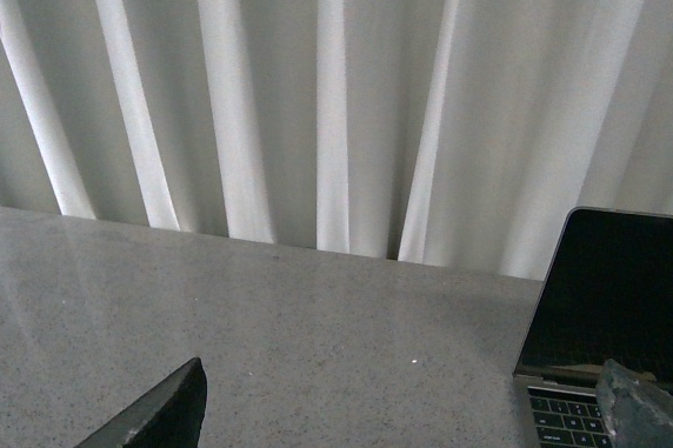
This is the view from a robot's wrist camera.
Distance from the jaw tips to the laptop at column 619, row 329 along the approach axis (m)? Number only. 0.282
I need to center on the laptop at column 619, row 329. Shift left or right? right
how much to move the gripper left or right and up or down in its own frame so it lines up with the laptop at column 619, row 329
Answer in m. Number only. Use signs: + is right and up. [0.245, -0.195]
